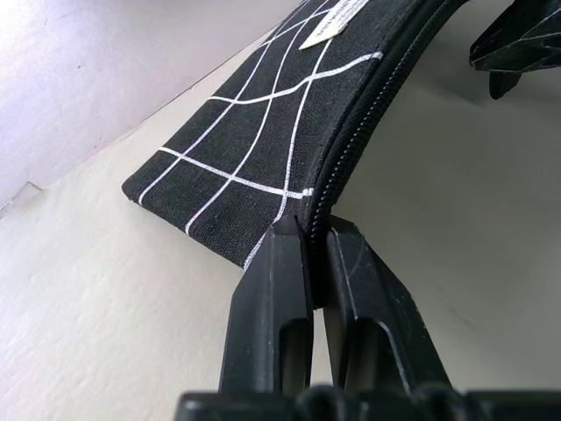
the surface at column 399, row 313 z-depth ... 0.063 meters
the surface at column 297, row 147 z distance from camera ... 0.113 meters
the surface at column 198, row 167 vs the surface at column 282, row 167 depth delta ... 0.035 meters
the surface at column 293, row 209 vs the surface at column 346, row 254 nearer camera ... The surface at column 346, row 254
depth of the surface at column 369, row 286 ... 0.066 meters
